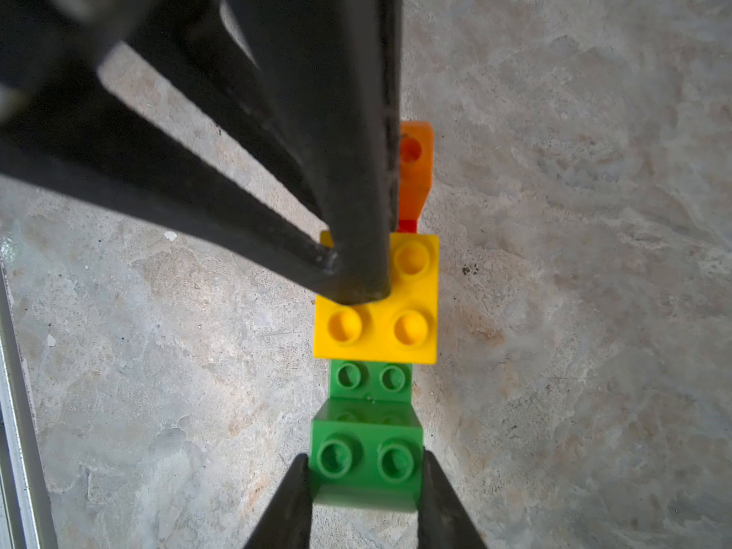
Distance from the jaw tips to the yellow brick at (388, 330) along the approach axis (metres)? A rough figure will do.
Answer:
approx. 0.01 m
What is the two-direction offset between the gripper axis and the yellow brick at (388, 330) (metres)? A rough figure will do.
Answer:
right 0.01 m and up 0.04 m
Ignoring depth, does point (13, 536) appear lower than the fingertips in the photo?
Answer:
yes
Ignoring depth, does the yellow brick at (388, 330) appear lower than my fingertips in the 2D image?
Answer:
no
